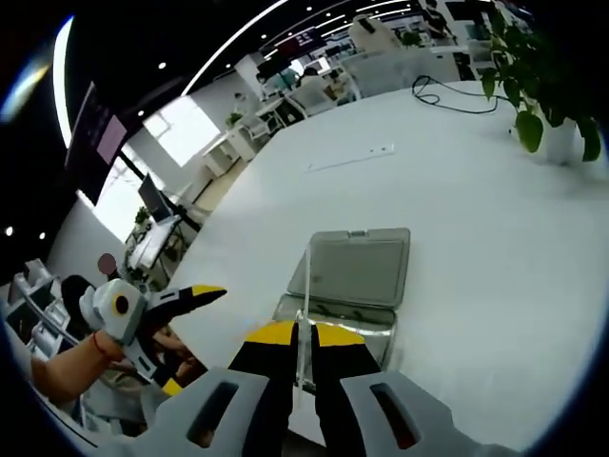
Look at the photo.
[request] Give me the depth of the spot at (x=451, y=233). Use m.
[reply] It's roughly 0.237m from the lens.
[request] I'd like the distance from the camera to the spot at (x=328, y=66). Use m.
[reply] Roughly 1.919m from the viewpoint.
[request] How far from the spot at (x=324, y=179) is the spot at (x=408, y=111)? Use m.
[reply] Roughly 0.400m.
